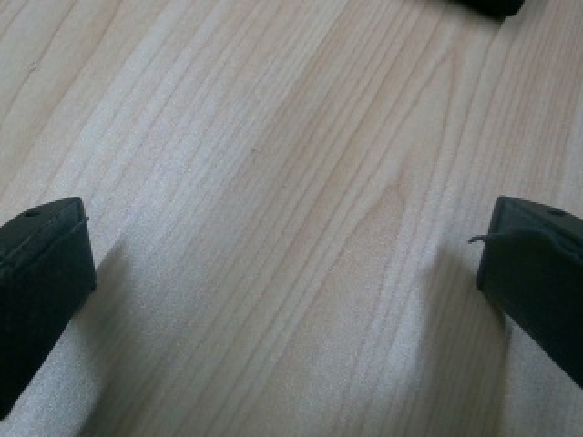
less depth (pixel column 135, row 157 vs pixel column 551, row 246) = pixel column 551, row 246
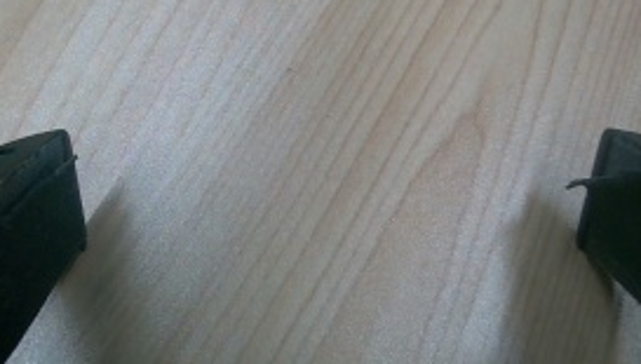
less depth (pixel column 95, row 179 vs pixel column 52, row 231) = pixel column 52, row 231
